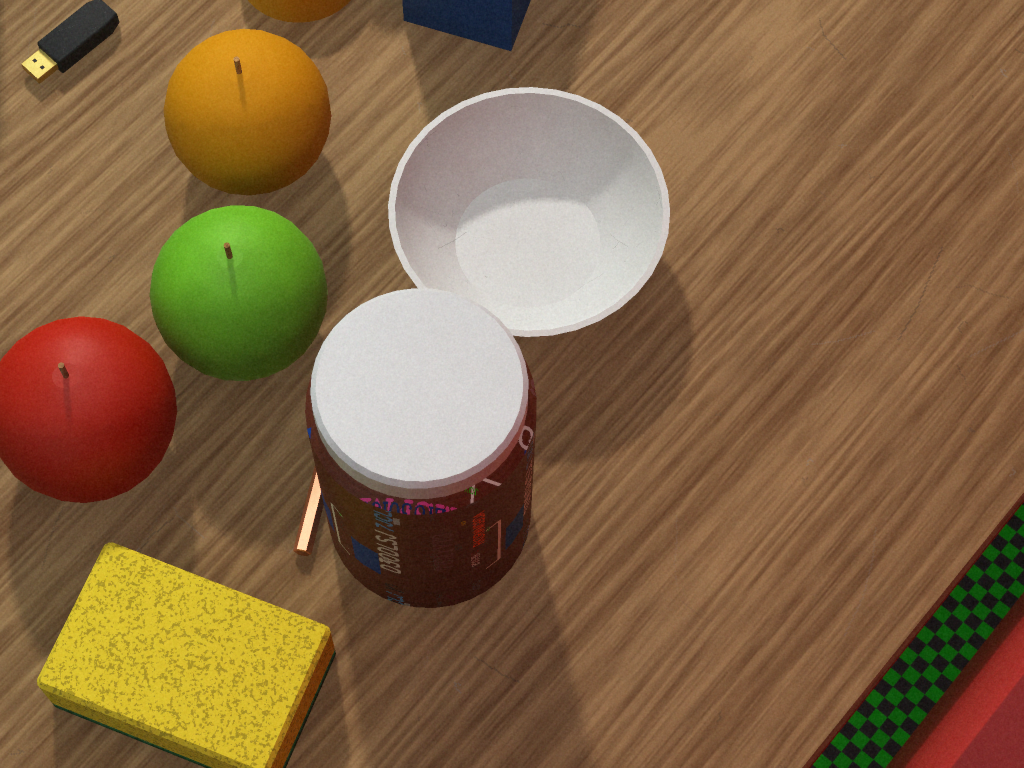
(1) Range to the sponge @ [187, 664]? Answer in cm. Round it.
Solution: 80
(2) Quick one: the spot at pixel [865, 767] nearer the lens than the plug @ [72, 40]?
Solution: Nope.
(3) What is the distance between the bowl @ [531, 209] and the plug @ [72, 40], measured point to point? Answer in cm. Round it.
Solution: 23
